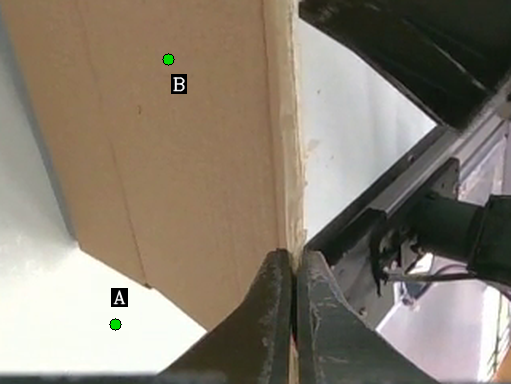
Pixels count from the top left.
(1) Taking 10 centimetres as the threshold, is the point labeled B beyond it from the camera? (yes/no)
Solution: Yes.
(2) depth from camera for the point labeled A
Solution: I'd say 35.1 centimetres.
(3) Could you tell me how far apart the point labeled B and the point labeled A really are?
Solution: 20.5 centimetres or so.
